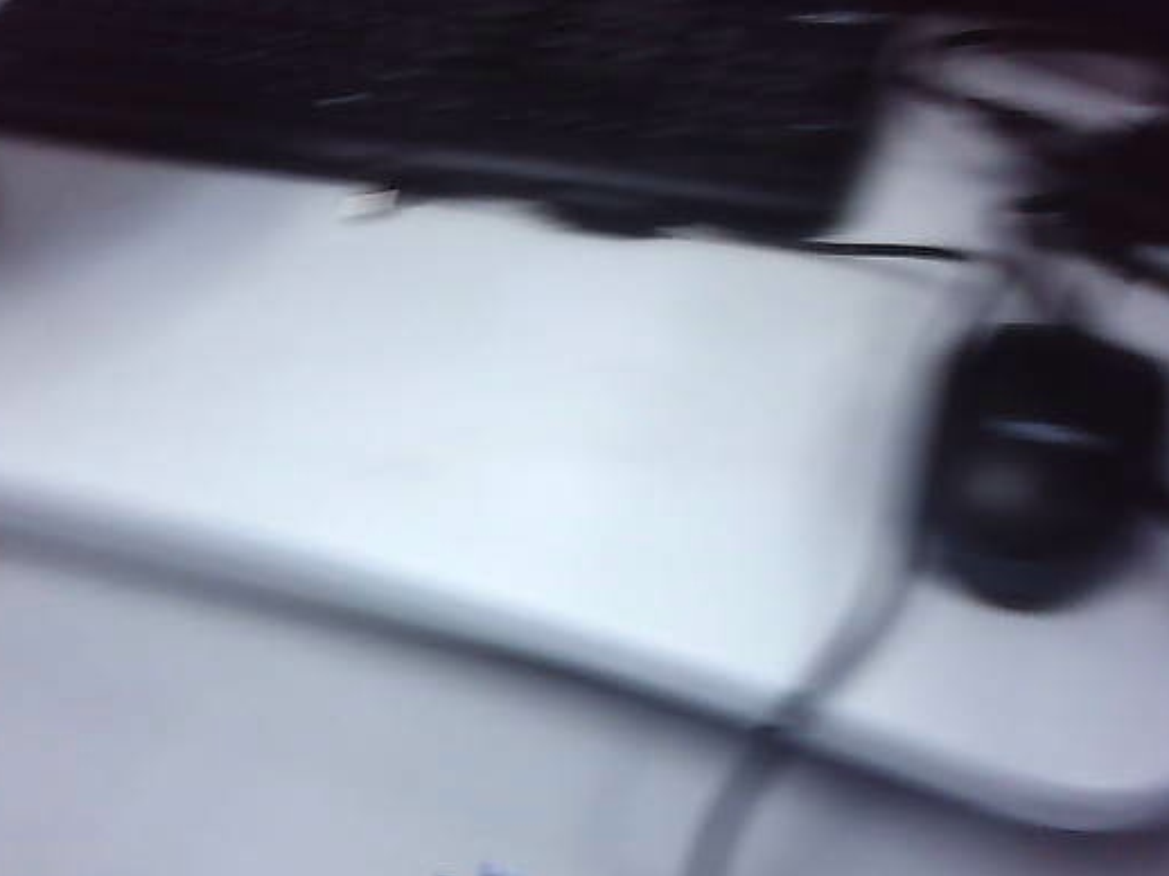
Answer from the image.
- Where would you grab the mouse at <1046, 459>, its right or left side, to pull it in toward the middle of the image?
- Left.
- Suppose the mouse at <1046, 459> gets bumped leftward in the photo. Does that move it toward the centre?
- Yes.
